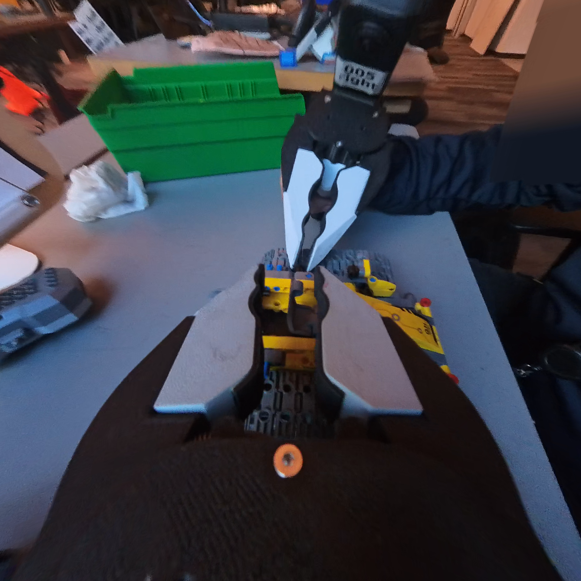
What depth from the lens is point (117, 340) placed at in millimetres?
219

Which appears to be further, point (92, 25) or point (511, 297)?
point (92, 25)

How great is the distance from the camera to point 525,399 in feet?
0.830

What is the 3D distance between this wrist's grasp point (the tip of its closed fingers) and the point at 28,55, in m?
2.259

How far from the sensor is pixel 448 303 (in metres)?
0.248

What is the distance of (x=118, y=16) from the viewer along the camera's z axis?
7.886 ft

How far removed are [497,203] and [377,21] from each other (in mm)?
310

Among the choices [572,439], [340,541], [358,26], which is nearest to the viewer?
[340,541]

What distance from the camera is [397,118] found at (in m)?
0.610

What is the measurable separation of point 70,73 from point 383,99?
4297 mm

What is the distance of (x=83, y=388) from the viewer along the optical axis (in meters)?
0.194

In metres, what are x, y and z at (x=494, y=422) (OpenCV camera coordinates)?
(0.152, 0.098, 0.181)

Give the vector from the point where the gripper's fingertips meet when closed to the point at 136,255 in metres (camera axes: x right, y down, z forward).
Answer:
(-0.181, -0.026, 0.134)

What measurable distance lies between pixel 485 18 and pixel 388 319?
22.957ft

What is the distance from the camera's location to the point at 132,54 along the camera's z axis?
1.936 feet

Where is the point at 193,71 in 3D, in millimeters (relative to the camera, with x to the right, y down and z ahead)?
(-173, -392, 437)

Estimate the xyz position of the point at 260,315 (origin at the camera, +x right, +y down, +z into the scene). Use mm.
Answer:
(-22, 19, 185)

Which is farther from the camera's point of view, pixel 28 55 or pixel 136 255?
pixel 28 55

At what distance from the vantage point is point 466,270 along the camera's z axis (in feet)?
0.903

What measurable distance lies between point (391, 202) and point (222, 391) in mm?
332

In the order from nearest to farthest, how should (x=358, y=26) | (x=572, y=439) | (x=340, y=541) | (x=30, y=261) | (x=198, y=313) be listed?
(x=340, y=541) < (x=198, y=313) < (x=358, y=26) < (x=572, y=439) < (x=30, y=261)

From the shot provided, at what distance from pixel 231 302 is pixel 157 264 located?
22.1cm

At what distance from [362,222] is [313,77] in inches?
15.72

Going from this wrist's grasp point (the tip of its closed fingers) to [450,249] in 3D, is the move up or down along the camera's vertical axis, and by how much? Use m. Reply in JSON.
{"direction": "up", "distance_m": 0.035}

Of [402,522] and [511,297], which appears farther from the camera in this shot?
[511,297]

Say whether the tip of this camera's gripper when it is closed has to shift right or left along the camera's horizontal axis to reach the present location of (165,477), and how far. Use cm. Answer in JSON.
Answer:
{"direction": "left", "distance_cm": 2.4}

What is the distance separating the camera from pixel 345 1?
13.5 centimetres
